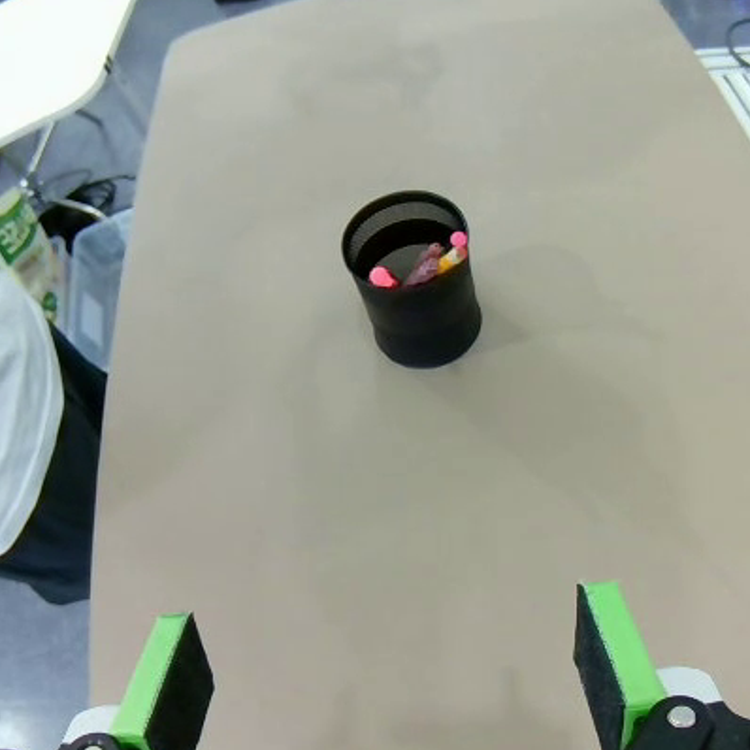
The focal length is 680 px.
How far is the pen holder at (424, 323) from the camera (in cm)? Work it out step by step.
Actual span: about 12.5 cm
Edge pixels: (387, 196), (452, 361)
Span in the image = sqrt((452 - 387)^2 + (361 - 196)^2) = 177 px
Depth = focal length * actual span / span in the image = 680 * 12.5 / 177 = 48.0 cm
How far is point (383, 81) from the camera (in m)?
0.643
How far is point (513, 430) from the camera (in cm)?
46.3
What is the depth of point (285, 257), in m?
0.571
